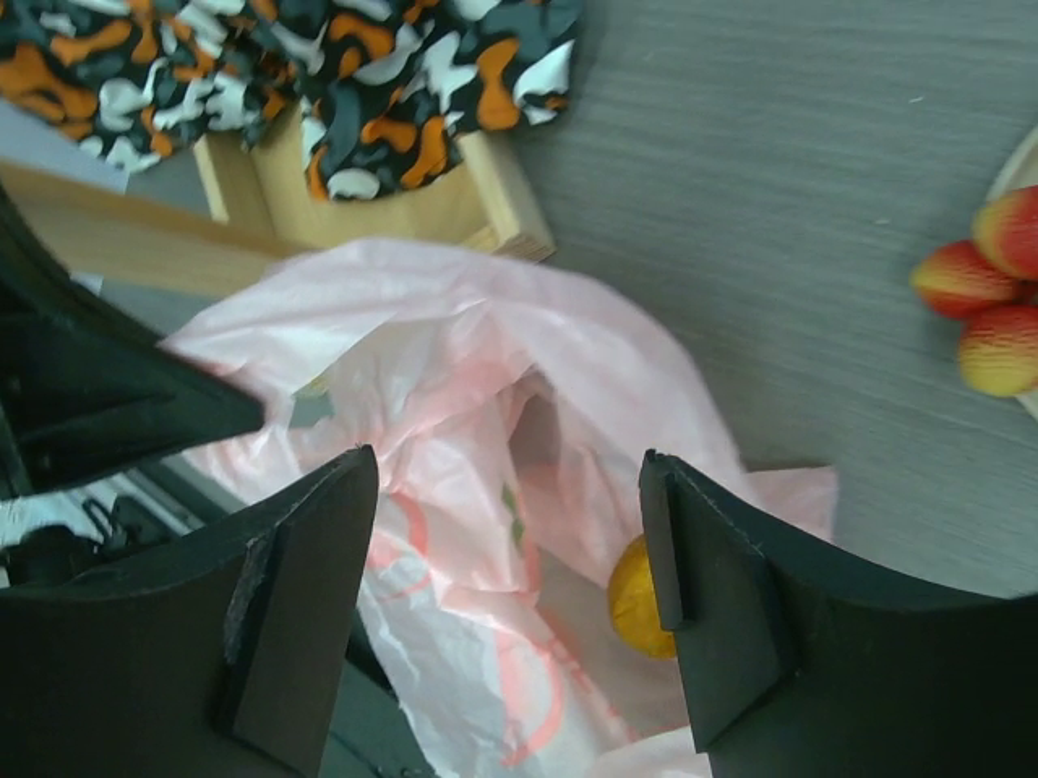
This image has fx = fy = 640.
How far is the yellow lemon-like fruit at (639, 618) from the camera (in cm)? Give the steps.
True size ~ 5.0 cm
Edges: (621, 557), (650, 655)
Size in the image = sqrt((650 - 621)**2 + (655 - 557)**2) = 102 px
Depth = focal length * true size / size in the image = 640 * 5.0 / 102 = 31.4 cm
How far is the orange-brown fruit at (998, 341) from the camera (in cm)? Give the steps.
True size ~ 3.6 cm
Edges: (998, 308), (998, 396)
Size in the image = 396 - 308 = 88 px
Depth = focal length * true size / size in the image = 640 * 3.6 / 88 = 26.2 cm
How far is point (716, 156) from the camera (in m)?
0.37
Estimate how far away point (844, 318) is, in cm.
33.9
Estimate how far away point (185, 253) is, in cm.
30.4
